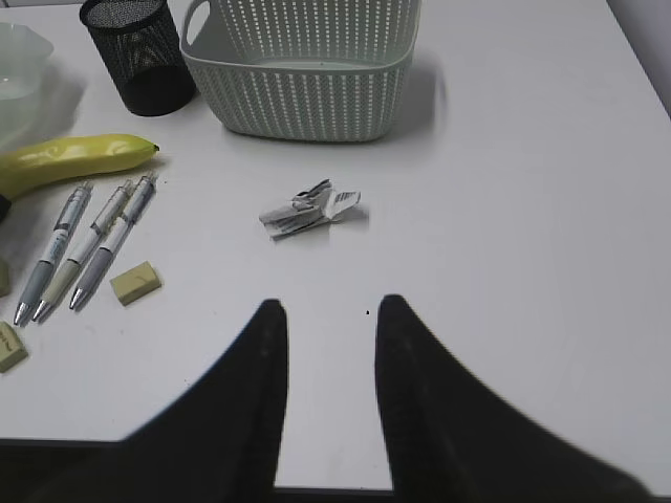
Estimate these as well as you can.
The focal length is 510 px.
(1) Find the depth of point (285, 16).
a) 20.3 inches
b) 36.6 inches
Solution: a
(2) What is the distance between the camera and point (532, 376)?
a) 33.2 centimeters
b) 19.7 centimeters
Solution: a
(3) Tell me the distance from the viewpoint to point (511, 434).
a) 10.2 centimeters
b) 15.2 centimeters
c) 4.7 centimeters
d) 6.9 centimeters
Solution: d
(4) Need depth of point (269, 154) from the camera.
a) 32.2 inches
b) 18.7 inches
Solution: b
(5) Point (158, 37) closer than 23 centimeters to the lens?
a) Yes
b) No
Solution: b
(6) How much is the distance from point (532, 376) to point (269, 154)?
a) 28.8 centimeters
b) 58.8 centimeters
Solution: a
